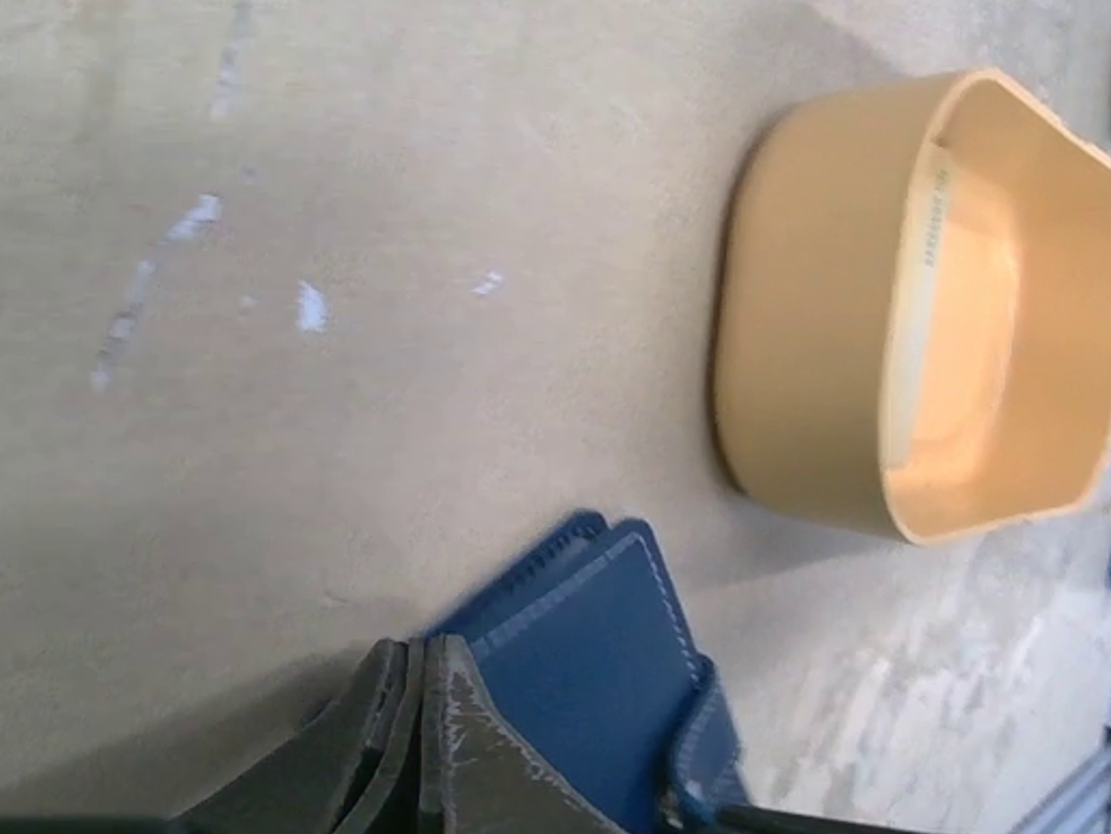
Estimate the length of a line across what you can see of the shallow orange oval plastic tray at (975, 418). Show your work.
Physical span: about 9.3 cm
Opposite edges: (889, 535), (966, 73)
Span in pixels = sqrt((966 - 889)^2 + (535 - 73)^2) = 468 px
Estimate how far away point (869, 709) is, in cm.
31.9
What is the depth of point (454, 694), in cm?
11.3
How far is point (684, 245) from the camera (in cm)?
19.9
